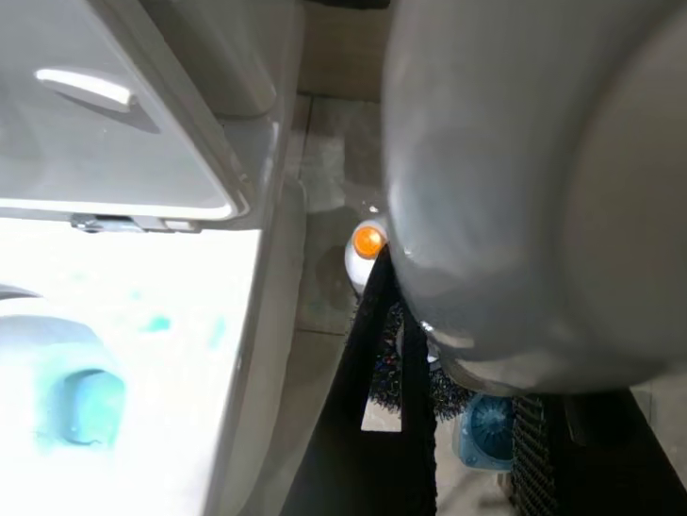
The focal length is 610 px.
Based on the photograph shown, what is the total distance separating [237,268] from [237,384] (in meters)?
0.090

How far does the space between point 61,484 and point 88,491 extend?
27 mm

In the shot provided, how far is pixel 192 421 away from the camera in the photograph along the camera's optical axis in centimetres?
46.1

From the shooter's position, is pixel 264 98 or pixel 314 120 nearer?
pixel 264 98

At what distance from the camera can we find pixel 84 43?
0.948 ft

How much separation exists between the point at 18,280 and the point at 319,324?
1.475 feet

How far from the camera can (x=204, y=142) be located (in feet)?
1.241

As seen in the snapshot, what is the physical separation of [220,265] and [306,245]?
0.436 m

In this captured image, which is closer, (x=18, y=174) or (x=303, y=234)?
(x=18, y=174)

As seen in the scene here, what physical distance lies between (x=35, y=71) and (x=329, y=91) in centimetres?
71.1

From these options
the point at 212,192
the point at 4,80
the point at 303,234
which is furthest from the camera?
the point at 303,234

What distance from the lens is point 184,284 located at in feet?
1.596

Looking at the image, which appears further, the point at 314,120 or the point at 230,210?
the point at 314,120

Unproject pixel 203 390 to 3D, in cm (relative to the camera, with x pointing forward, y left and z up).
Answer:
(46.6, 10.5, -10.0)

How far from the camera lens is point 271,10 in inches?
18.94

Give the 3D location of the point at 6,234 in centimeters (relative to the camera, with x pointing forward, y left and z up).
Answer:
(51.0, 26.8, 1.8)

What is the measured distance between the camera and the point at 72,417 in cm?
63.8

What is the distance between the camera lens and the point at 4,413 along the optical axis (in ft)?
2.023

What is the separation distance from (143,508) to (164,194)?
0.229 meters

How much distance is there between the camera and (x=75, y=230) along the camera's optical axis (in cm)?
50.6

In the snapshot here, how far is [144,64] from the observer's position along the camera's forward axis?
307 millimetres

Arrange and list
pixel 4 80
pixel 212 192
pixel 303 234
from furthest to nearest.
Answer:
pixel 303 234 > pixel 212 192 > pixel 4 80

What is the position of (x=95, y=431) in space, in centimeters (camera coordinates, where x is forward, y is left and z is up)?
(63.4, 25.1, -17.8)
